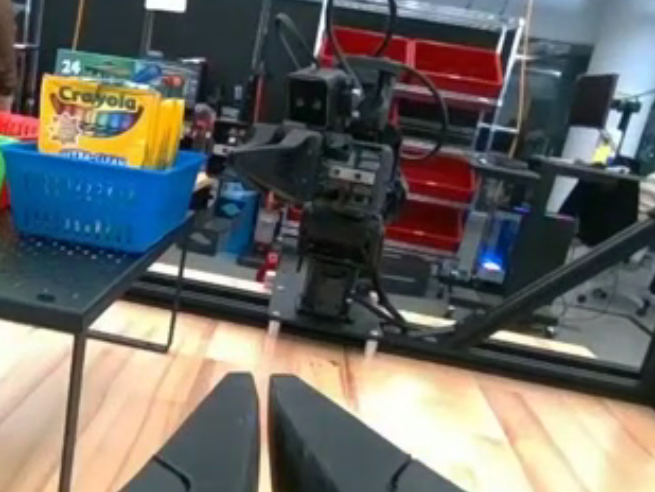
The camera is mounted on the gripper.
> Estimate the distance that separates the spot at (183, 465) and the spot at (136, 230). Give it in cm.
37.1
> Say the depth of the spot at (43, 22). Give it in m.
4.369
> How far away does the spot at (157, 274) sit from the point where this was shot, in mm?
804
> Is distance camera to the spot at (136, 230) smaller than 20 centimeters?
No
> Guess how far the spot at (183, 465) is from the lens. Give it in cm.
7.1
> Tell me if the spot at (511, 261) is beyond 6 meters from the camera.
No
